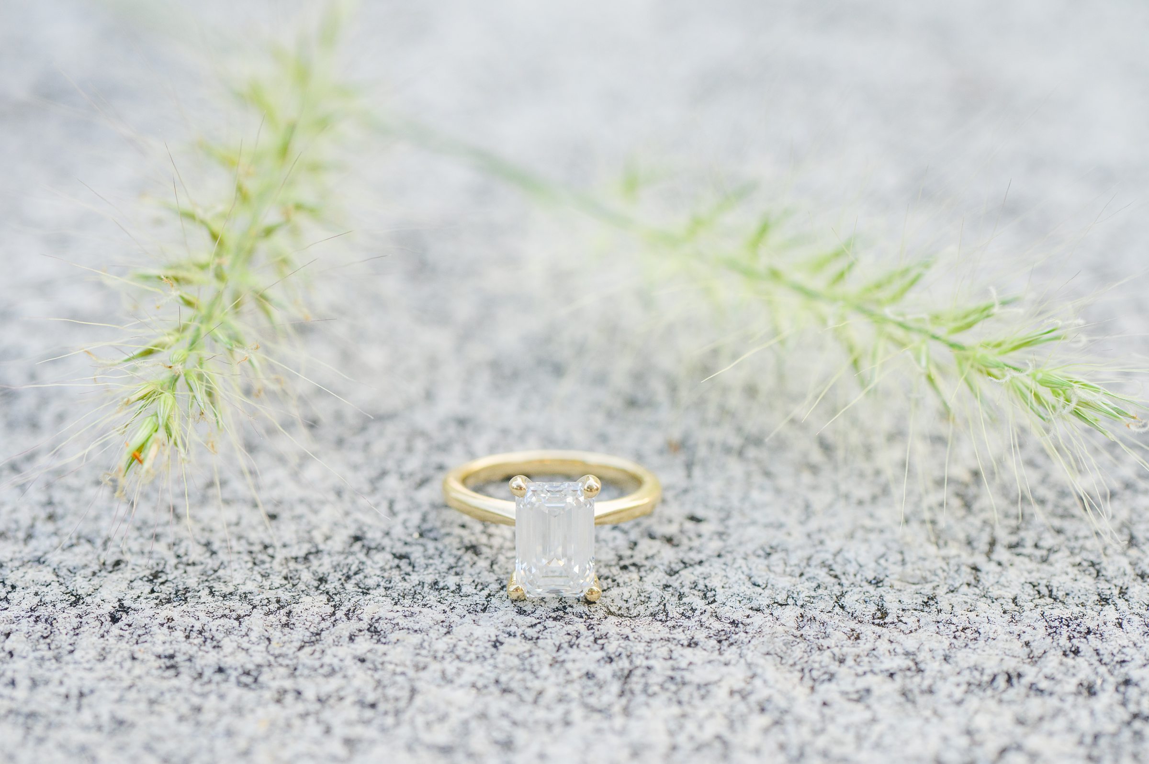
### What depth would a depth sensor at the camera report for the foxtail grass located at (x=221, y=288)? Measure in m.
Its depth is about 0.115 m.

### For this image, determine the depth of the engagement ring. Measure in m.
0.114 m.

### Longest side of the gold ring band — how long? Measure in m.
I'd guess 0.022 m.

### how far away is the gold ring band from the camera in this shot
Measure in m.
It's about 0.133 m away.

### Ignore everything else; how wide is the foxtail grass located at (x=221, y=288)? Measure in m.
It's about 0.021 m across.

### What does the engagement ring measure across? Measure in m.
Best guess: 0.018 m.

